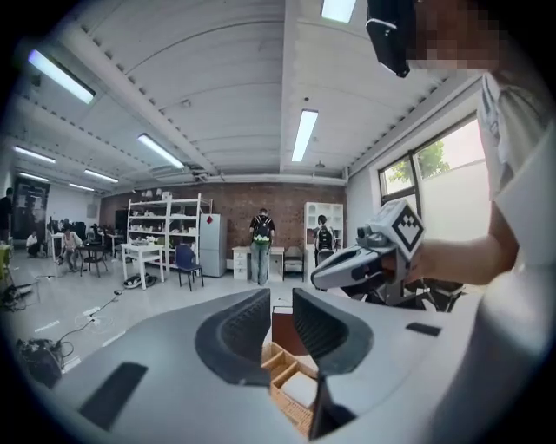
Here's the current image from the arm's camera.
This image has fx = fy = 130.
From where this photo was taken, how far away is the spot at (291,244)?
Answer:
360 centimeters
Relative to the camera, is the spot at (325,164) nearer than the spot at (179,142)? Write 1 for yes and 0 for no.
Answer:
0
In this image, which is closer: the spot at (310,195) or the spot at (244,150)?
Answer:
the spot at (244,150)
